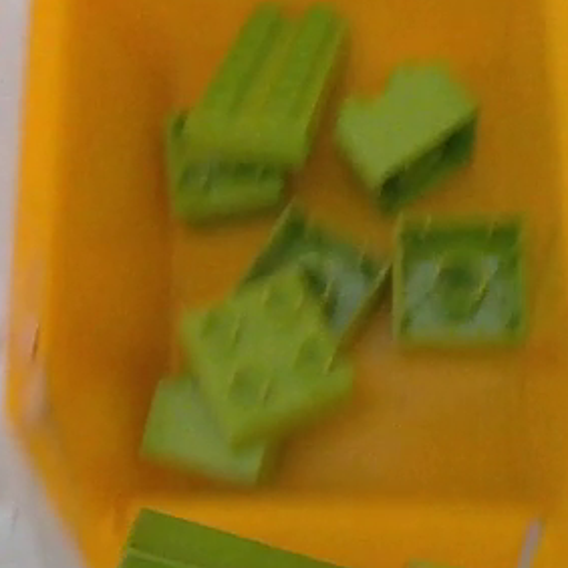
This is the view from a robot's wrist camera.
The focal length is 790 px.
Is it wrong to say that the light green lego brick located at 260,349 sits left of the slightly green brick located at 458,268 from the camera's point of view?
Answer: no
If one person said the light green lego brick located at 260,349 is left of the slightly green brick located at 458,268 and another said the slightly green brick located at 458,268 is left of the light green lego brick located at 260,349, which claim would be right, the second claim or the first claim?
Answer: the first claim
